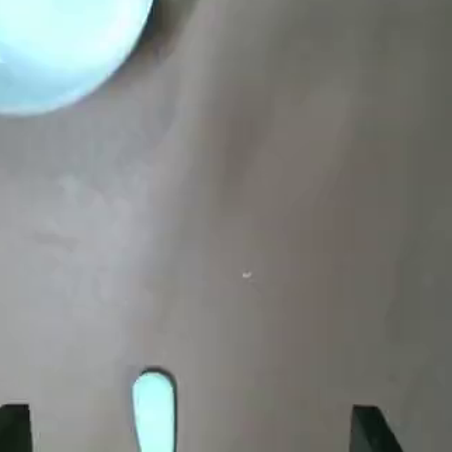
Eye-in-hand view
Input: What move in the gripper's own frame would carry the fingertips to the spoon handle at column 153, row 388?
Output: 1.3 inches to the left, then 2.2 inches down, then 6.0 inches forward
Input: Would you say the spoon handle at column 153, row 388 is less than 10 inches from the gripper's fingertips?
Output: yes
